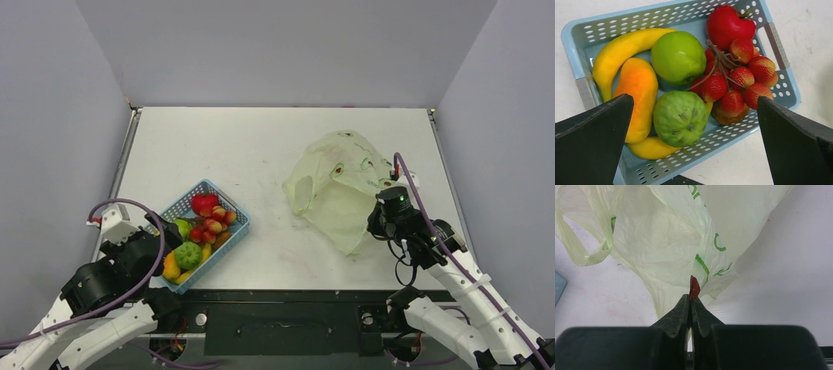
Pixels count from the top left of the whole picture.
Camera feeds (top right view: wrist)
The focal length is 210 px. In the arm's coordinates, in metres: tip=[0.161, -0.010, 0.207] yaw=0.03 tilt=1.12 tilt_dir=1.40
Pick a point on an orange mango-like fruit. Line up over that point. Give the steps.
Orange mango-like fruit: at (638, 90)
Going straight down, the gripper lands at: (660, 106)
Offset right in the image: about -0.024 m
Offset up in the image: about 0.022 m
Image right, in the arm's axes = (cos(yaw), sin(yaw)) = (cos(0.03), sin(0.03)) = (1.000, 0.030)
Image up, in the arm's axes = (-sin(yaw), cos(yaw)) = (-0.030, 1.000)
Move = offset right * image right + offset up * image up = -0.024 * (1.000, 0.030) + 0.022 * (-0.030, 1.000) = (-0.025, 0.021) m
Target = tip + move = (0.161, -0.010) + (-0.025, 0.021) = (0.136, 0.011) m
Length of the move = sqrt((-0.025)^2 + 0.021^2) = 0.033 m
Lined up before the move (within 0.02 m)? 0.033 >= 0.02, so no
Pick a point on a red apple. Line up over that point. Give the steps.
Red apple: at (727, 26)
Going straight down, the gripper lands at: (660, 106)
Offset right in the image: about 0.103 m
Offset up in the image: about 0.127 m
Image right, in the arm's axes = (cos(yaw), sin(yaw)) = (cos(0.03), sin(0.03)) = (1.000, 0.030)
Image up, in the arm's axes = (-sin(yaw), cos(yaw)) = (-0.030, 1.000)
Move = offset right * image right + offset up * image up = 0.103 * (1.000, 0.030) + 0.127 * (-0.030, 1.000) = (0.099, 0.130) m
Target = tip + move = (0.161, -0.010) + (0.099, 0.130) = (0.260, 0.120) m
Length of the move = sqrt(0.099^2 + 0.130^2) = 0.163 m
Lined up before the move (within 0.02 m)? 0.163 >= 0.02, so no
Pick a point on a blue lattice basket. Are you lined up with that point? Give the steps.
Blue lattice basket: at (780, 55)
Going straight down, the gripper lands at: (660, 106)
Offset right in the image: about 0.192 m
Offset up in the image: about 0.085 m
Image right, in the arm's axes = (cos(yaw), sin(yaw)) = (cos(0.03), sin(0.03)) = (1.000, 0.030)
Image up, in the arm's axes = (-sin(yaw), cos(yaw)) = (-0.030, 1.000)
Move = offset right * image right + offset up * image up = 0.192 * (1.000, 0.030) + 0.085 * (-0.030, 1.000) = (0.189, 0.091) m
Target = tip + move = (0.161, -0.010) + (0.189, 0.091) = (0.350, 0.081) m
Length of the move = sqrt(0.189^2 + 0.091^2) = 0.210 m
Lined up (within 0.02 m)? 0.210 >= 0.02, so no
